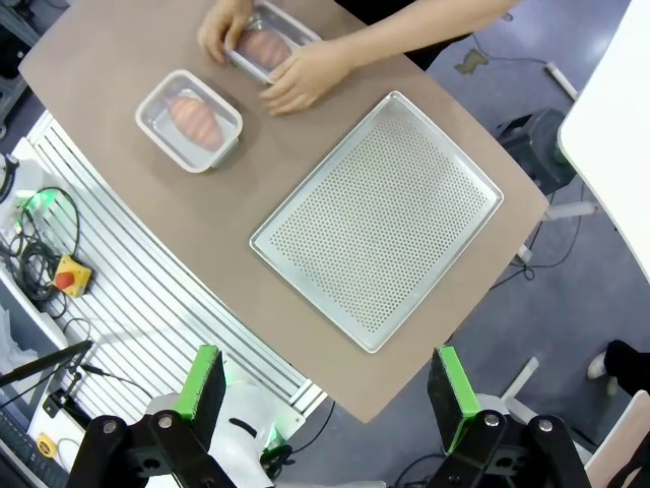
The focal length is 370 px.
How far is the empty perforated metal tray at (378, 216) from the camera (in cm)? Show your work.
Actual size ≈ 30.9 cm
Opposite edges: (319, 164), (442, 276)
Apparent size = √((442 - 319)² + (276 - 164)²) = 166 px
Depth = focal length · actual size / apparent size = 370 · 30.9 / 166 = 68.9 cm
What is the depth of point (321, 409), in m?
1.545
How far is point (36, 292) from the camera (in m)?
0.734
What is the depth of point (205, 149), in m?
0.645
